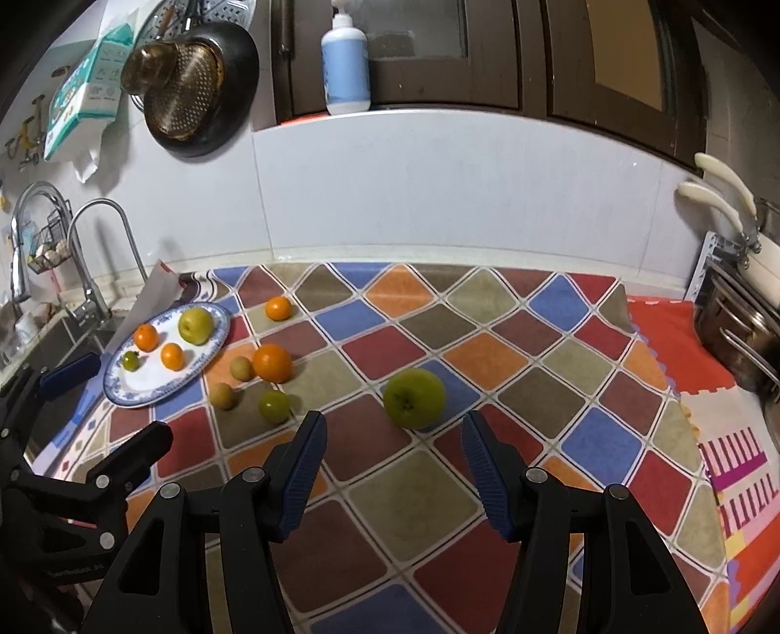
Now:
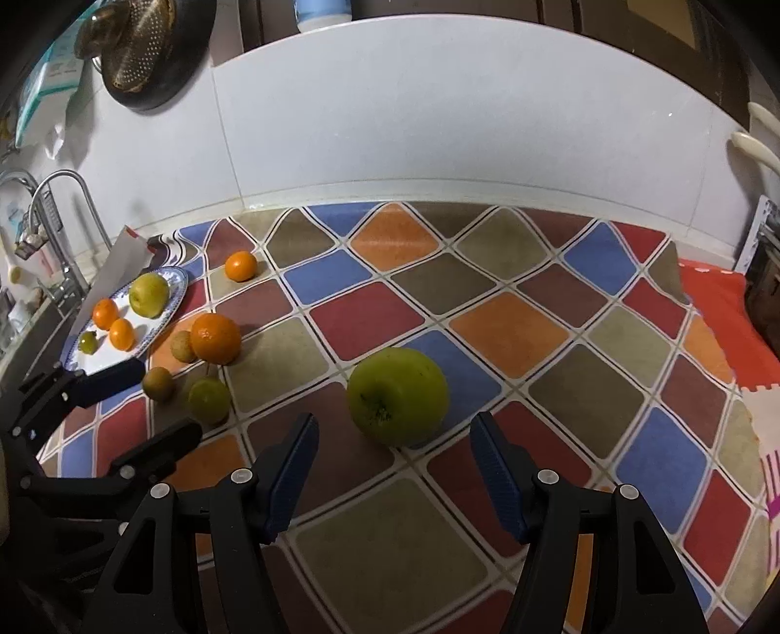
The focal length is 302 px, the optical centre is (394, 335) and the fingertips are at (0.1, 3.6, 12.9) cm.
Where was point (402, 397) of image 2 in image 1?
[419, 396]
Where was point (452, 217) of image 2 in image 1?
[444, 276]
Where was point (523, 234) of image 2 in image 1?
[498, 288]
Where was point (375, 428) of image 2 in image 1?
[401, 417]
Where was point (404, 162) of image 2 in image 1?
[408, 231]
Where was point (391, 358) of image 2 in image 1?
[412, 373]
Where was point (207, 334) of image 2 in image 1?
[269, 359]
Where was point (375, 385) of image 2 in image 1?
[403, 388]
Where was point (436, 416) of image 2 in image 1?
[438, 411]
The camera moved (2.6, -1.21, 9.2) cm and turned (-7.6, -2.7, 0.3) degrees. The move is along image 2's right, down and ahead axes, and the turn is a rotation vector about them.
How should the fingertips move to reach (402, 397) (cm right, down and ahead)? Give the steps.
Same point in image 1: (419, 396)
Lens distortion: small
With the camera's turn undone = (419, 396) rotated by (7.6, 2.7, -0.3) degrees = (433, 355)
Disparity in y = 355 - 397 = -42 px
Pixels from centre = 355 - 335 = 20 px
Depth = (focal length × move down - pixels from centre × move ahead) / disparity = (302 × (-1.21) - 20 × 9.2) / (-42) = (-365.42 - 184) / (-42) = -549.42 / (-42) = 13.1 cm
Right of the camera = (x - centre x) × depth / focal length = (402 - 394) × 13.1 / 302 = 0.3 cm
Down from the camera = (y - centre y) × depth / focal length = (397 - 335) × 13.1 / 302 = 2.7 cm
Offset = (right, down, depth) - fingertips = (0.3, 2.7, 13.1) - (0.1, 3.6, 12.9) = (0.2, -0.9, 0.2) cm
Between the fingers? yes
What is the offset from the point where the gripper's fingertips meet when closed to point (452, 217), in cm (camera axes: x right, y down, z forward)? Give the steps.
Same point in image 1: (444, 276)
Lens distortion: too large to triangulate
Depth ≈ 27.2 cm
Right of the camera ≈ 5.6 cm
Down from the camera ≈ -11.4 cm
Offset = (right, down, depth) - fingertips = (5.6, -11.4, 27.2) - (0.1, 3.6, 12.9) = (5.5, -15.0, 14.3) cm
Between the fingers? no
